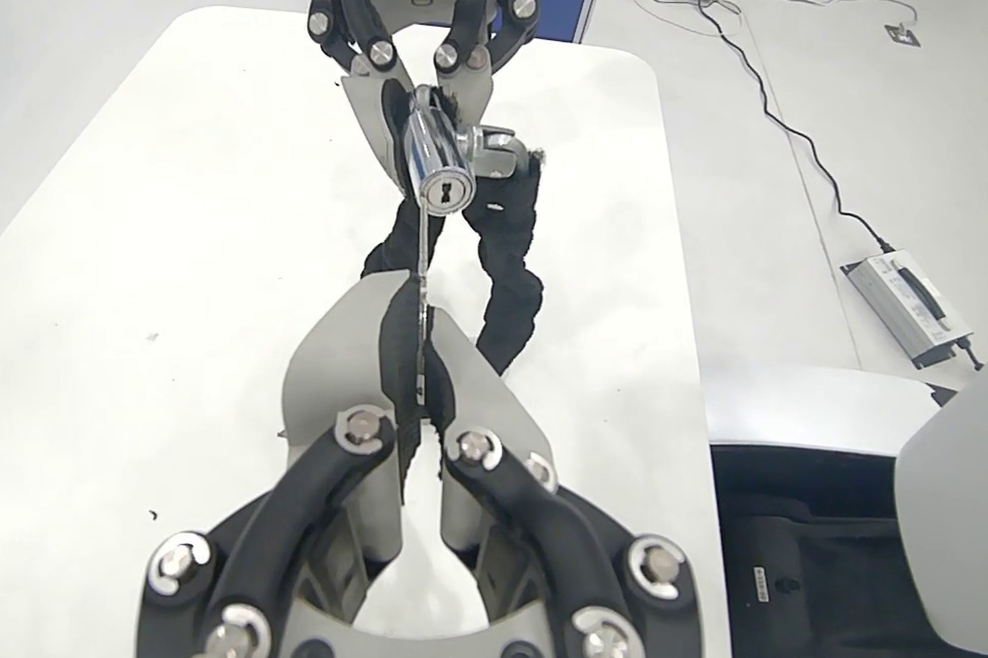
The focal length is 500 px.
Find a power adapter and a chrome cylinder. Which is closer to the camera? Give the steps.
Power adapter: at (910, 313), depth ≈ 102.5 cm
Chrome cylinder: at (435, 162), depth ≈ 15.2 cm
Compare the depths: 15.2 < 102.5
Answer: chrome cylinder
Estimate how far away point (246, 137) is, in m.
0.496
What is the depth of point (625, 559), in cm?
7.2
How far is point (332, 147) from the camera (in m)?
0.488
